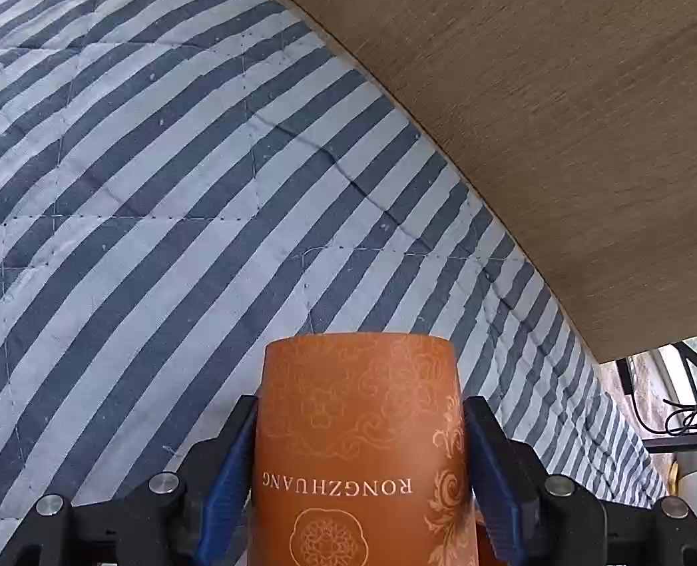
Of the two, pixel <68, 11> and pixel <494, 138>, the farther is pixel <494, 138>.
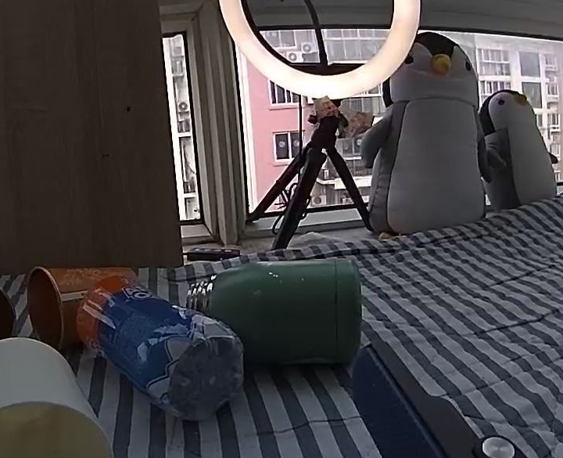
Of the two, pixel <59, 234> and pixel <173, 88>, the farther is pixel <173, 88>.
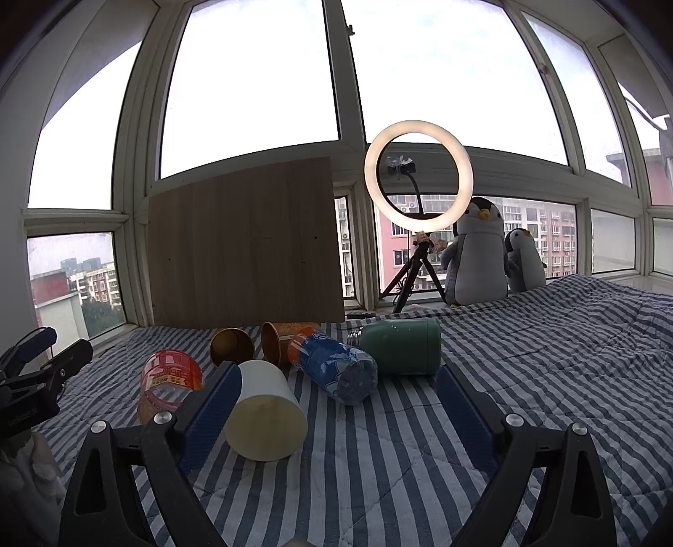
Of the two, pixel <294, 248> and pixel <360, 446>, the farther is pixel <294, 248>.
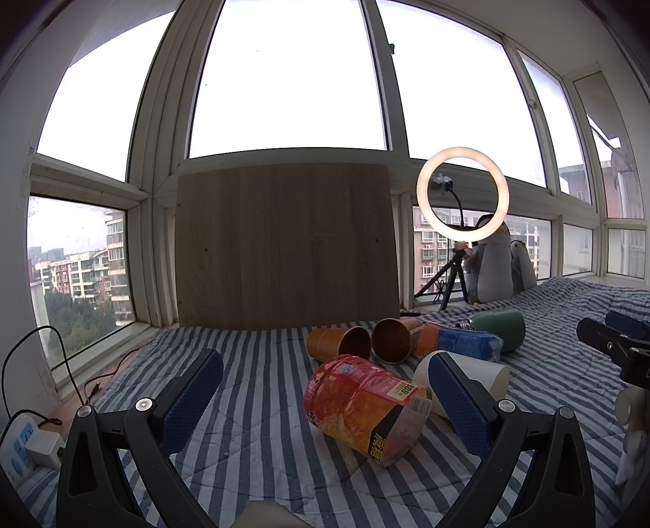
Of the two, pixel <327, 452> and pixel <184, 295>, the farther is pixel <184, 295>.
